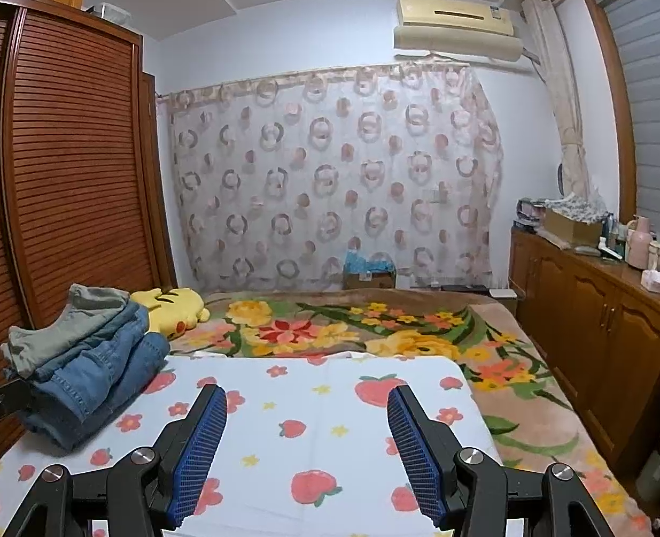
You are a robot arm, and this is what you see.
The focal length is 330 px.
Prompt: ok so the point at (175, 191) and the point at (201, 428), which one is further away from the camera in this shot
Response: point at (175, 191)

Prompt: Who is nearer to the camera, the point at (386, 427) or the point at (586, 311)?
Response: point at (386, 427)

Prompt: Nearer to camera: the point at (201, 235), or the point at (502, 320)?
Response: point at (502, 320)

Prompt: Estimate the camera's range to the point at (524, 415). Report lengths in feet.
Response: 2.3

Prompt: Q: distance between the point at (175, 191) and the point at (502, 320), in feet?
Response: 7.2

